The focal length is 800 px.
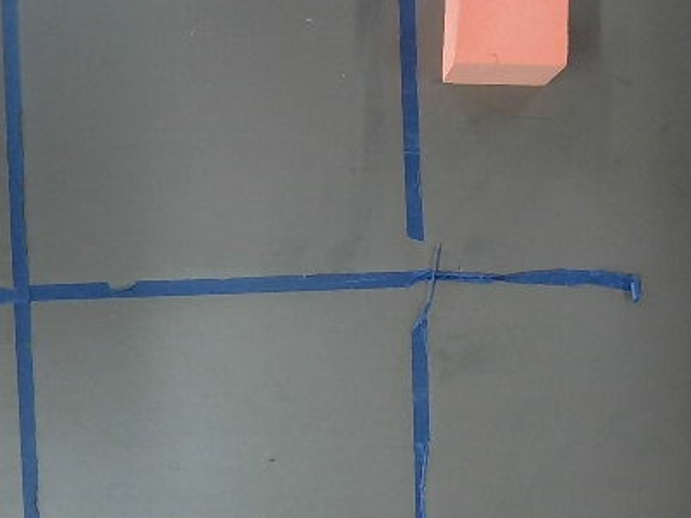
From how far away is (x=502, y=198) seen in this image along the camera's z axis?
0.482 metres

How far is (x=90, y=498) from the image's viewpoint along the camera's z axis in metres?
0.496

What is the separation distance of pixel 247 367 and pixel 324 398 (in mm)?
51

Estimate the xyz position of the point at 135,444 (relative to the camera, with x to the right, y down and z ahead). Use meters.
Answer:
(-0.129, 0.115, 0.494)

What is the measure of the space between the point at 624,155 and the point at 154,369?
0.314 metres

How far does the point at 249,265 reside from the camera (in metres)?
0.489

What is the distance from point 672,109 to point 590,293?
0.121 meters

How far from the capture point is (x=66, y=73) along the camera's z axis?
0.490 meters

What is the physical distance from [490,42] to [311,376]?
0.723ft

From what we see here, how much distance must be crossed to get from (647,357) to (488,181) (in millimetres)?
144

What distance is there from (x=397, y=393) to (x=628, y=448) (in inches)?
5.69

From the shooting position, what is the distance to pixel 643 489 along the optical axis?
48.3 centimetres

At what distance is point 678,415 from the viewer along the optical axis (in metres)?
0.481

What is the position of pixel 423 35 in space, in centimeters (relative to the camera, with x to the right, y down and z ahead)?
(4.7, -13.5, 48.2)

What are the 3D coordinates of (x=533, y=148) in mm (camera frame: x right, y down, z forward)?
(113, -66, 481)

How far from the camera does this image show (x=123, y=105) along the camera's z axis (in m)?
0.489

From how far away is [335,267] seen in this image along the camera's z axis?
0.487 m

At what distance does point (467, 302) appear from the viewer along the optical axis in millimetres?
484
